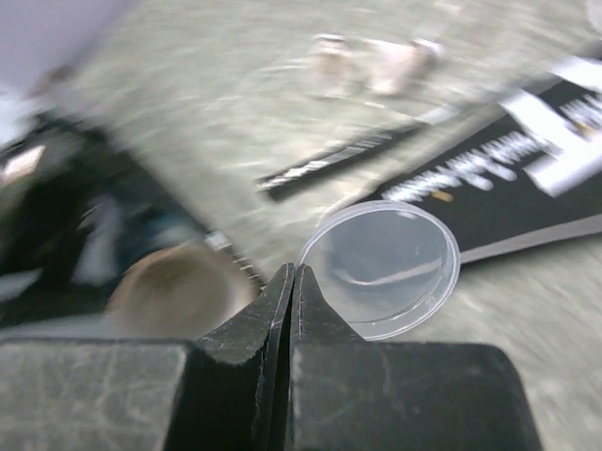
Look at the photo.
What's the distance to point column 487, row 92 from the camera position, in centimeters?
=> 42.9 cm
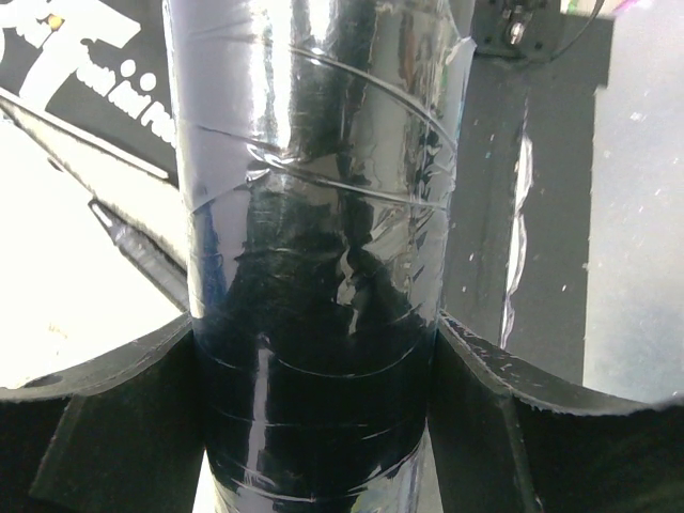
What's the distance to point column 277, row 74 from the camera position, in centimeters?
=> 7.0 cm
